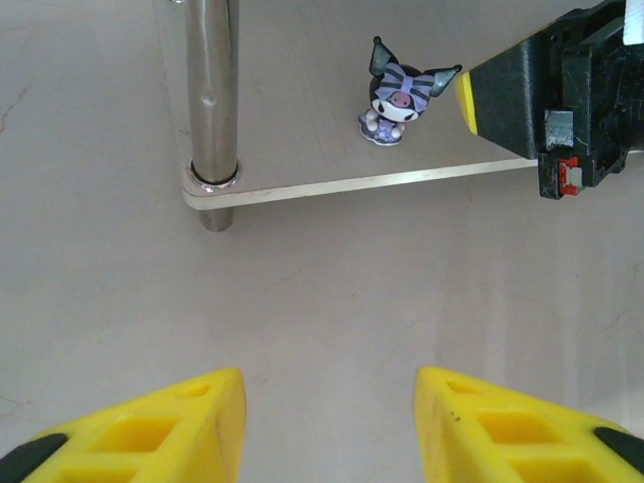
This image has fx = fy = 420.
Question: I want to know the distance between the gripper fingertips and the shelf leg at 211,96.
[A] 38 cm
[B] 23 cm
[C] 14 cm
[D] 64 cm
Answer: C

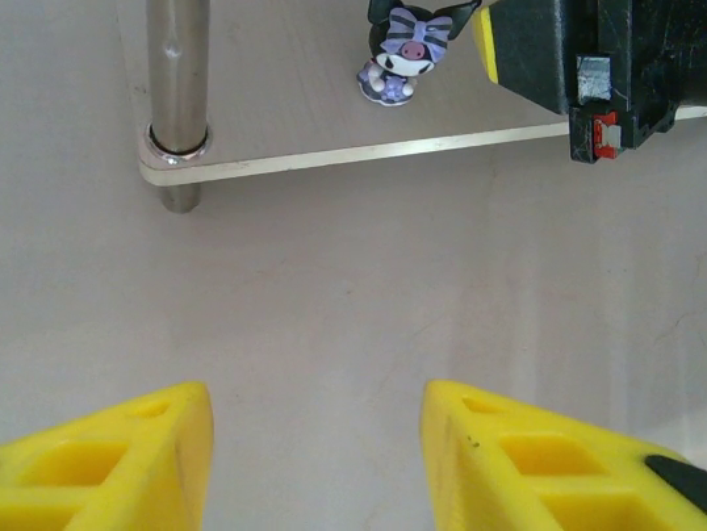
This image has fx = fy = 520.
Question: I want to know the distance between the gripper fingertips and the polished round metal leg at 176,32.
[A] 8 cm
[B] 14 cm
Answer: B

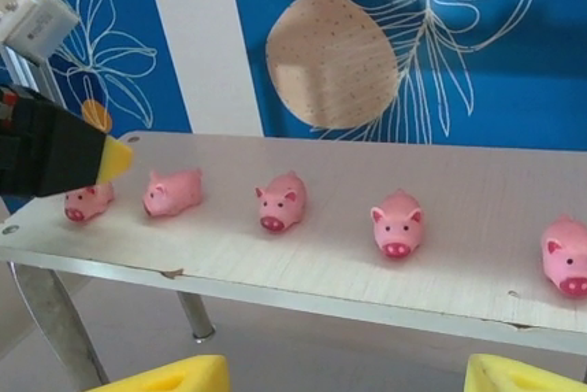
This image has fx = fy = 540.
Question: I want to know the distance between the gripper fingertips and the top board at 479,182.
[A] 16 cm
[B] 8 cm
[C] 33 cm
Answer: C

